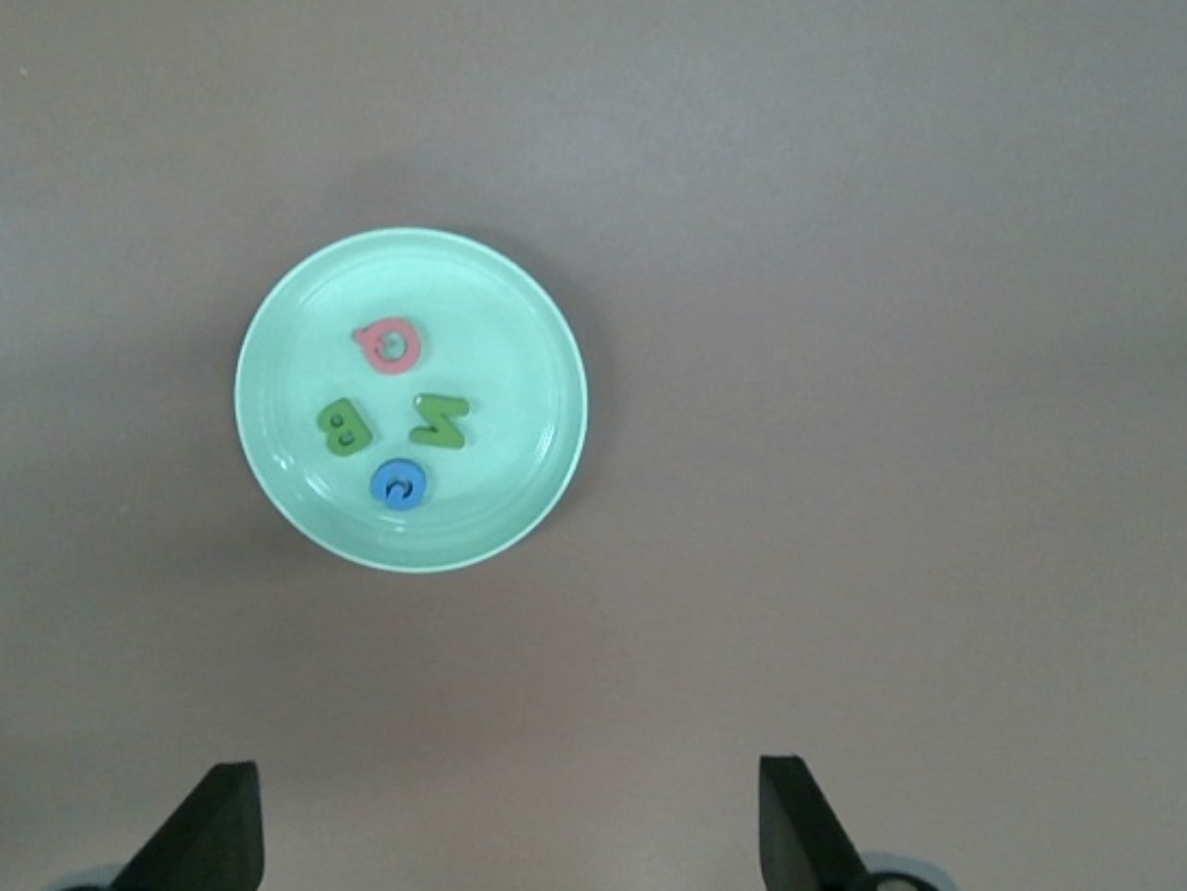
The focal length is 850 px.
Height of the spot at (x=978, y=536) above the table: 0.0 inches
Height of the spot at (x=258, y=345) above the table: 0.9 inches
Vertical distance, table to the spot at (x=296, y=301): 0.6 inches
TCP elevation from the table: 14.1 inches
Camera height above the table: 19.7 inches
